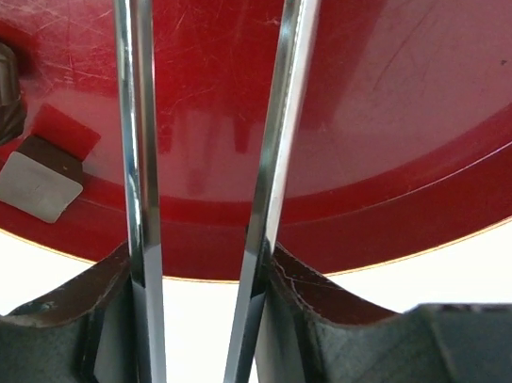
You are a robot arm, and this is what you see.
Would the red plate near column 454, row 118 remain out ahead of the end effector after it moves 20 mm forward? yes
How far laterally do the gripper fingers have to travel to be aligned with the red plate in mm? right: 95 mm
